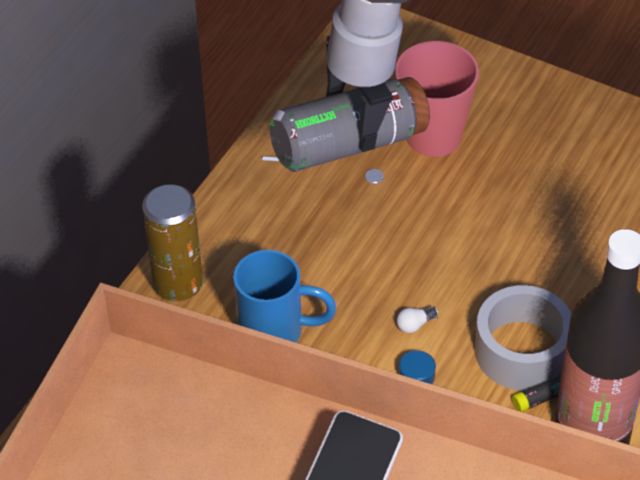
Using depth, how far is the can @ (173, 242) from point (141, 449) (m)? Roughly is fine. 0.2
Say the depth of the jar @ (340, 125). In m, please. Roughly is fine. 1.8
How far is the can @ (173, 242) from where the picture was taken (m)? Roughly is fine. 1.9
